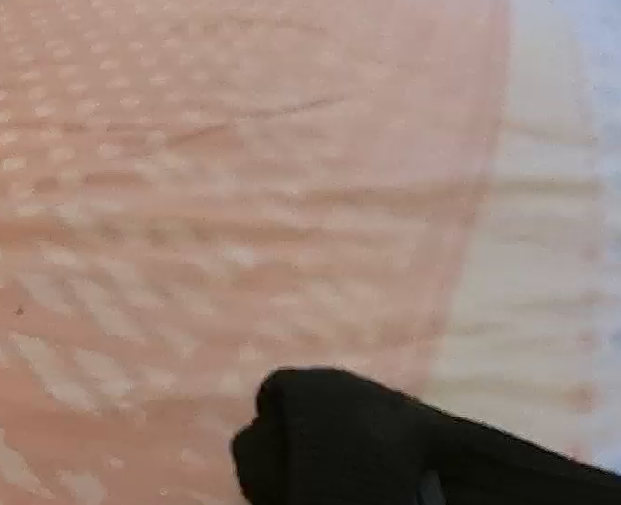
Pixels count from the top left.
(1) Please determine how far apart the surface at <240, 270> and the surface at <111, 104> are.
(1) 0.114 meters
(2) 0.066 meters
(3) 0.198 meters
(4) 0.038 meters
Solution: 1
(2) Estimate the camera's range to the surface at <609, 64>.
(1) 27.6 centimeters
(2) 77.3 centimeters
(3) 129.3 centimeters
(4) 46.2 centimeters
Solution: 4
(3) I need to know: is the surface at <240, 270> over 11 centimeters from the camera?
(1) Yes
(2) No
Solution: 1
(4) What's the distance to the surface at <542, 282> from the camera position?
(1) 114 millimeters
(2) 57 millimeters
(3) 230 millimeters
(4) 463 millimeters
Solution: 3
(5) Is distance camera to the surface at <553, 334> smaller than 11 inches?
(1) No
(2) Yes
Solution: 2
